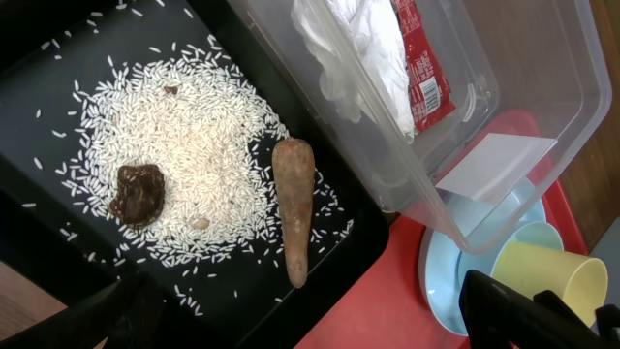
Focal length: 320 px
Q: Are my fingertips within 32cm of the black tray at [48, 58]?
A: Yep.
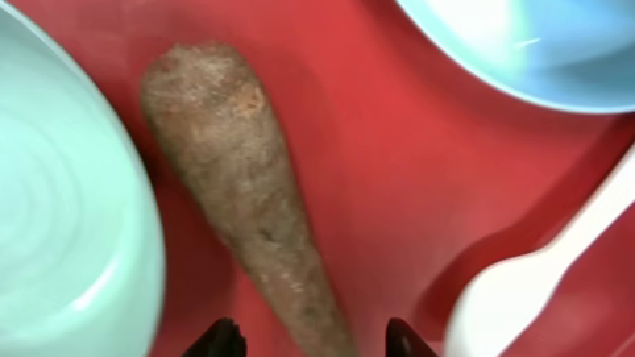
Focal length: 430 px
Q: Are my fingertips within 2cm of the brown food scrap at [243, 203]?
A: Nope.
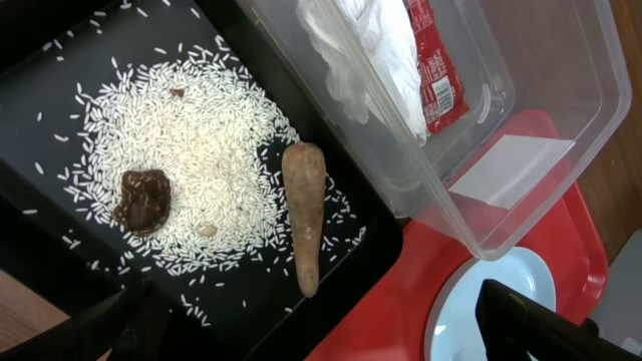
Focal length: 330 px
Q: Are my fingertips within 20cm of the long brown scrap at [303, 215]?
A: Yep.
